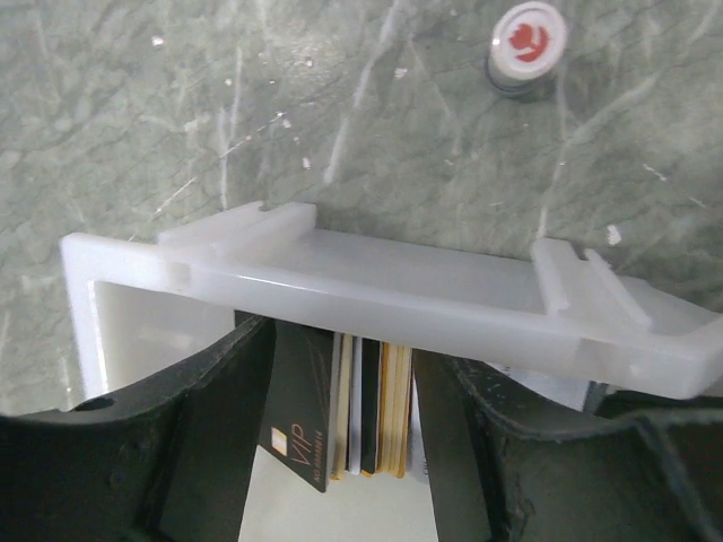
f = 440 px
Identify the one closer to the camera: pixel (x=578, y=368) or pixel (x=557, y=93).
pixel (x=578, y=368)

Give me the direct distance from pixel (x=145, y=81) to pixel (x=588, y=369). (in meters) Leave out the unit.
0.187

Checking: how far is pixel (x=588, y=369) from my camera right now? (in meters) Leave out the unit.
0.083

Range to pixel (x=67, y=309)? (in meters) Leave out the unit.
0.231

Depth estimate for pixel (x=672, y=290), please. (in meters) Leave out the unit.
0.146

